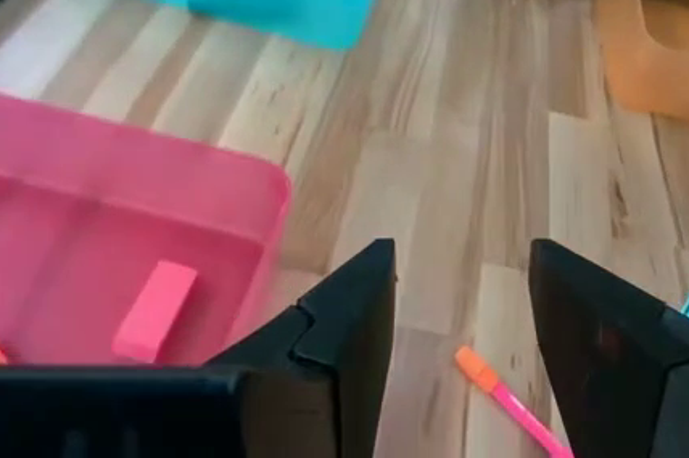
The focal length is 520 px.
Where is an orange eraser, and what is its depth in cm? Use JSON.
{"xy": [472, 363], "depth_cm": 27.5}
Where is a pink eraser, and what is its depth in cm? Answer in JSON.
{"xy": [147, 325], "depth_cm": 25.6}
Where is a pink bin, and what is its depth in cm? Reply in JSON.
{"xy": [60, 200], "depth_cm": 29.1}
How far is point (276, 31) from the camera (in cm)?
39.8
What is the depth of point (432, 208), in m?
0.335
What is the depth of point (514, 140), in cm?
38.2
